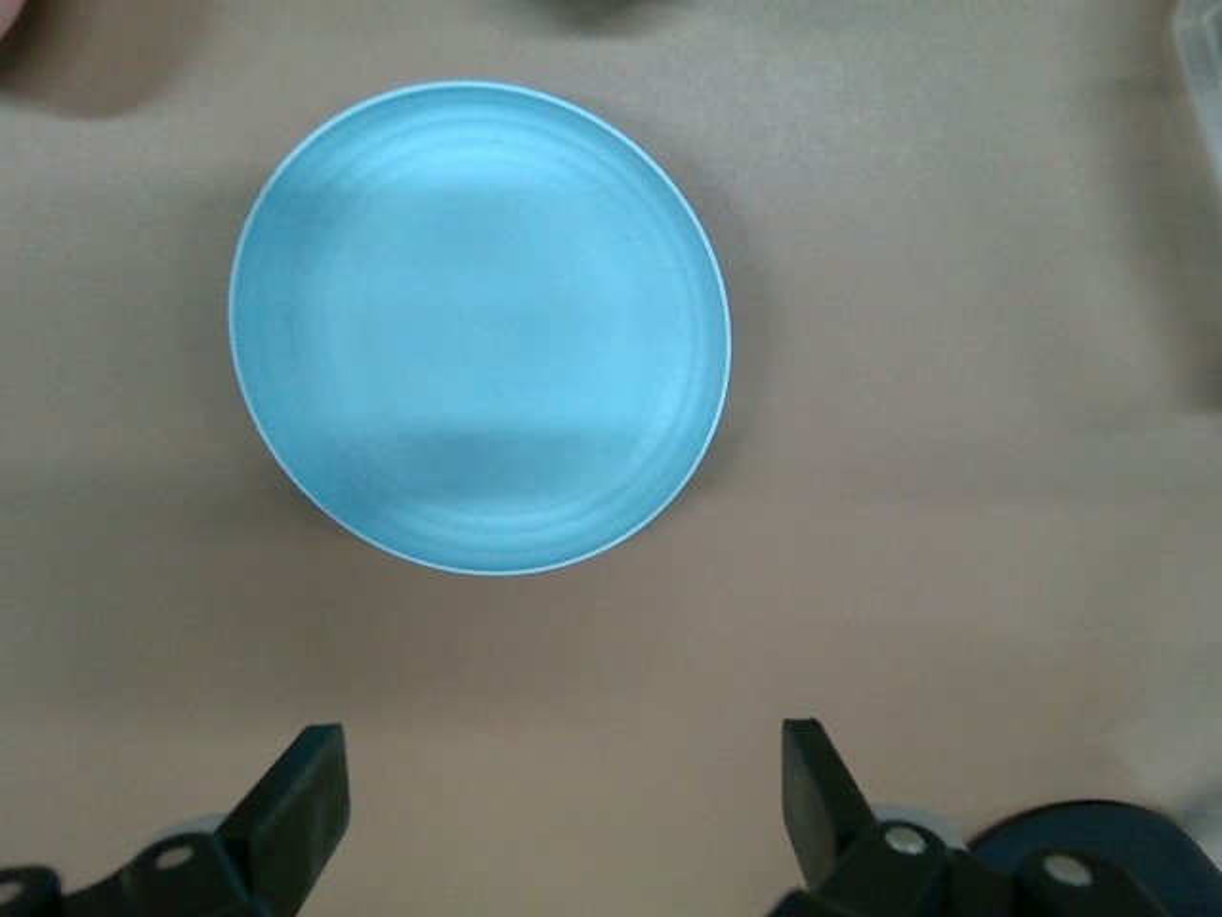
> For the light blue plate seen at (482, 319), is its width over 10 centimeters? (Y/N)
Y
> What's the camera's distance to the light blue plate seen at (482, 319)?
about 312 millimeters
